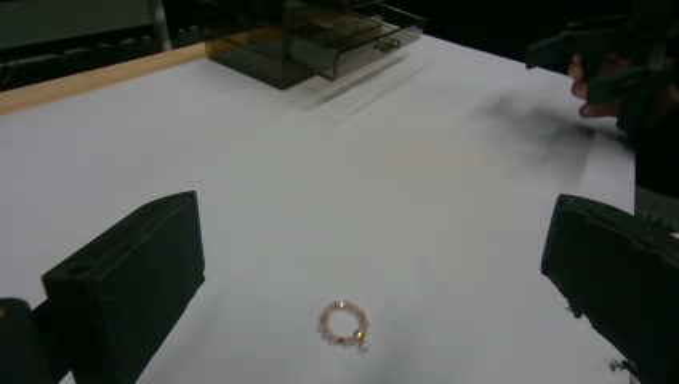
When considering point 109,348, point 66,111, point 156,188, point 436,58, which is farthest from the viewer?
point 436,58

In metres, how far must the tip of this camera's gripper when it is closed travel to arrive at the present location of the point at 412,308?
0.122

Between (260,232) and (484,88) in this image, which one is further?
(484,88)

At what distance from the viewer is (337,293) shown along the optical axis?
8.44 inches

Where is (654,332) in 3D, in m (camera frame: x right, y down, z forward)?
(0.057, 0.026, 0.063)

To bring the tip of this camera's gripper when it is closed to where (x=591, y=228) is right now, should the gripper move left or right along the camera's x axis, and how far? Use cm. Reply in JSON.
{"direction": "right", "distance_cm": 4.4}

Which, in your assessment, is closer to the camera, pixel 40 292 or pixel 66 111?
pixel 40 292

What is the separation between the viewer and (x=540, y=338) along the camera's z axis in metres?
0.206

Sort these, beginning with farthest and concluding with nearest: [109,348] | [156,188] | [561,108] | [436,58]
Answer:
1. [436,58]
2. [561,108]
3. [156,188]
4. [109,348]

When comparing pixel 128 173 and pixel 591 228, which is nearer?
pixel 591 228

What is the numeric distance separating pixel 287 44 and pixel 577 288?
366mm

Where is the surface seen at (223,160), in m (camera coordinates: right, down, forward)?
(-0.100, -0.027, 0.300)

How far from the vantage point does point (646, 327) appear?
64 mm

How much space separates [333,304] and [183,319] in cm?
8.5

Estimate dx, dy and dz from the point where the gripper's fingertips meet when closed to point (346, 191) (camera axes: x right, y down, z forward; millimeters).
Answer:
(-4, -8, 173)

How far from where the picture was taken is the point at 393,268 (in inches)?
9.18

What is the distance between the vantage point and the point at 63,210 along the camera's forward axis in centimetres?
24.1

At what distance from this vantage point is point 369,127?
368 mm

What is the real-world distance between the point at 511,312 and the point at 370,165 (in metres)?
0.162

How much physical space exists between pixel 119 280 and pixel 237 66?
41.7 cm

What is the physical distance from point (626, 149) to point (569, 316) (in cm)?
27.6

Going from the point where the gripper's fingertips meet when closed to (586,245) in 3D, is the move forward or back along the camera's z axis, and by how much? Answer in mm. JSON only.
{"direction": "back", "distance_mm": 38}

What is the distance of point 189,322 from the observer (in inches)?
7.53

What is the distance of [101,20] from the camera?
1543 mm

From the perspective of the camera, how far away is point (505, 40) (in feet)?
2.053

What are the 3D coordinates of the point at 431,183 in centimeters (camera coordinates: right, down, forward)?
(8.1, -0.8, 30.7)

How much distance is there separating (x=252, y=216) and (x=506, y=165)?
0.248m
